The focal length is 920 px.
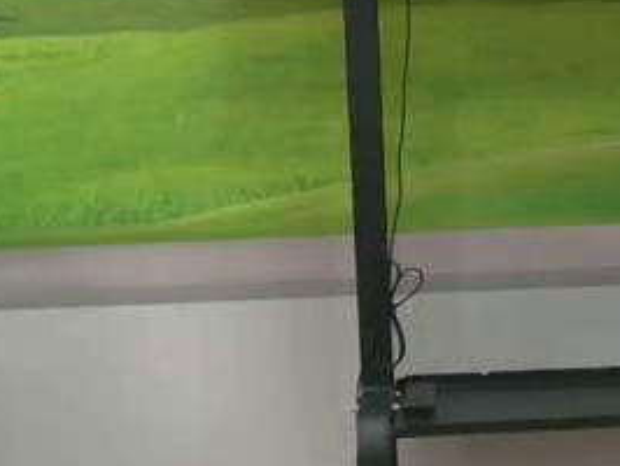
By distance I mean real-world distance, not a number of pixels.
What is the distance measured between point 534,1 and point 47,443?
936 millimetres

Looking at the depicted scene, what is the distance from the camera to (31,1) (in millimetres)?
1347

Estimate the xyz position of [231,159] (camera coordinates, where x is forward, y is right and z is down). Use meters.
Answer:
(1.312, -0.103, -0.099)

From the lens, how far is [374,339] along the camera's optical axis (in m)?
1.145

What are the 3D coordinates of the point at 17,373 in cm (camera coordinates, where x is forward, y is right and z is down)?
(138.2, -41.5, 20.7)

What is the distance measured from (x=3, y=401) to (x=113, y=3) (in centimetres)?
58.8

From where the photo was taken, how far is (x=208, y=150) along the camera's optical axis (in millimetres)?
1317

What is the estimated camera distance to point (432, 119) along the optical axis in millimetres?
1263

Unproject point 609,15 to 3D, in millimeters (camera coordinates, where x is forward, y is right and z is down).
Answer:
(1215, 406, -297)

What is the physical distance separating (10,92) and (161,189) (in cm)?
24.6

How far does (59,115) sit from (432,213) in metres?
0.534

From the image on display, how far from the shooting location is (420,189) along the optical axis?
4.168 ft

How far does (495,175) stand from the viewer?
125.2cm

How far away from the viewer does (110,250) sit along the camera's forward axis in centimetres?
134.8

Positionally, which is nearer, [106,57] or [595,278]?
[595,278]

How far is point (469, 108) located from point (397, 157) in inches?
4.72

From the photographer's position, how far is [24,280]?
1371 millimetres

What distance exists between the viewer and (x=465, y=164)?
1258mm

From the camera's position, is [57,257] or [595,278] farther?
[57,257]

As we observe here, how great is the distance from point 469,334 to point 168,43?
1.893 feet
